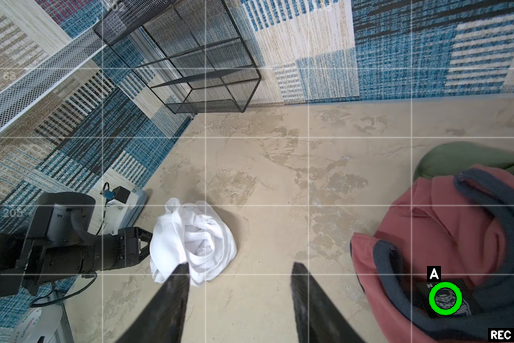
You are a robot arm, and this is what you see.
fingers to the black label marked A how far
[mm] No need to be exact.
The black label marked A lies roughly 218 millimetres from the fingertips.

